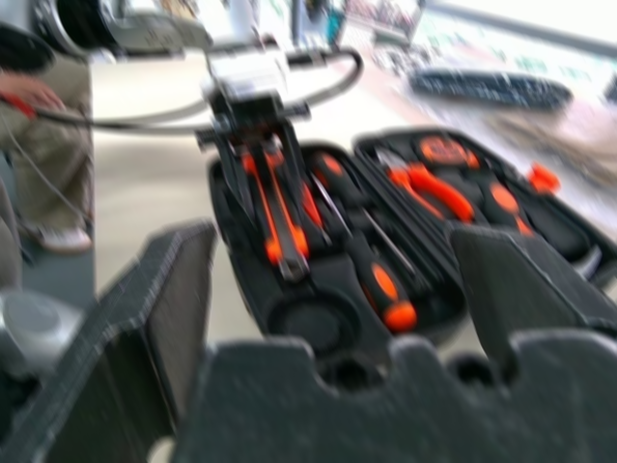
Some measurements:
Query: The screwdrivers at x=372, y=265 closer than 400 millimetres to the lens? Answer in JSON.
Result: {"result": true}
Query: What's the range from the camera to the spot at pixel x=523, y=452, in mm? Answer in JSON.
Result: {"result_mm": 43}
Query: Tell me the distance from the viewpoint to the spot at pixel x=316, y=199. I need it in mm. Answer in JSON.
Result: {"result_mm": 362}
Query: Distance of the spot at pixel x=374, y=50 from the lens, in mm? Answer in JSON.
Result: {"result_mm": 817}
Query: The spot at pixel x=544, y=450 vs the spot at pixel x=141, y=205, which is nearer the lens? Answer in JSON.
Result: {"result": "spot at pixel x=544, y=450"}
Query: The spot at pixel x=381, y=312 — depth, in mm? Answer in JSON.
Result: {"result_mm": 264}
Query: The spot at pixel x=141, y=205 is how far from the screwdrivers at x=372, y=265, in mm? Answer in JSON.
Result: {"result_mm": 213}
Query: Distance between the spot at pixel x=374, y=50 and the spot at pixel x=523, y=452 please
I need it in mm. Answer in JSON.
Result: {"result_mm": 874}
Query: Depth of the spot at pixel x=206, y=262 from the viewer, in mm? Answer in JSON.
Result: {"result_mm": 94}
